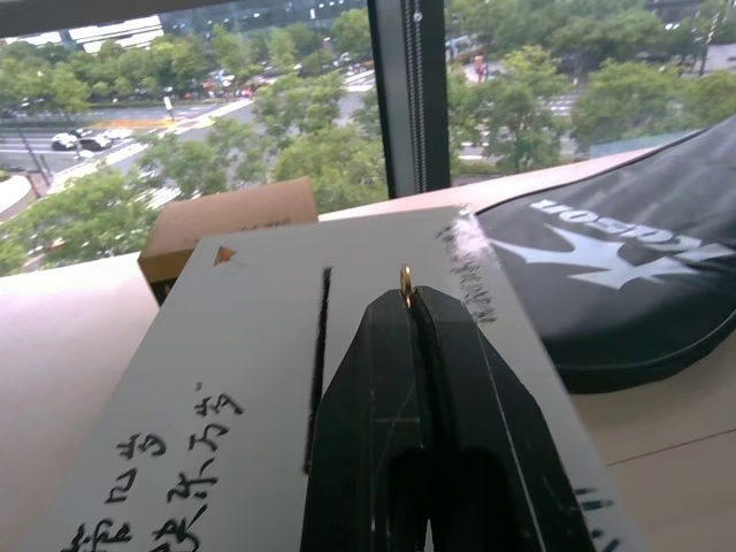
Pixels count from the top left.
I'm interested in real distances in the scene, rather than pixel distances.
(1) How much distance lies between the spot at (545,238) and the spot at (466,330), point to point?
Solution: About 0.35 m apart.
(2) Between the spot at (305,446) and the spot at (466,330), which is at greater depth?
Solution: It's the spot at (305,446).
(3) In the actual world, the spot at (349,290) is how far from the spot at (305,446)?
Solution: Looks like 0.05 m.
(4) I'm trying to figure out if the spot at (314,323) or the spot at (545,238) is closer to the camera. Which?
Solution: Looks like the spot at (314,323).
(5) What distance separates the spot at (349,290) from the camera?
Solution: Maybe 0.14 m.
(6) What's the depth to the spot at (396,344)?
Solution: About 0.07 m from the camera.
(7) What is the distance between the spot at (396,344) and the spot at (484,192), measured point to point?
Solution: That's roughly 0.49 m.
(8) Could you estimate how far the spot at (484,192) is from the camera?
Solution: Depth: 0.53 m.
